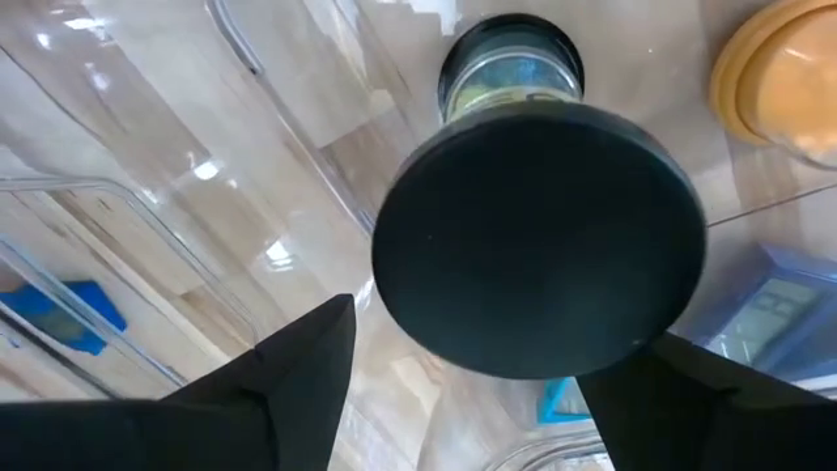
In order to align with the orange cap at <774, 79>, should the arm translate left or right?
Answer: Right.
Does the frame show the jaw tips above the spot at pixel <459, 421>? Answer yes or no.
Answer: Yes.
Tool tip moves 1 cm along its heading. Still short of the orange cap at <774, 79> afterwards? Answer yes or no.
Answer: Yes.
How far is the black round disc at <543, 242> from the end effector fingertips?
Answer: 5.3 cm.
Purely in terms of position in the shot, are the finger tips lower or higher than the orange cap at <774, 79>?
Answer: Lower.
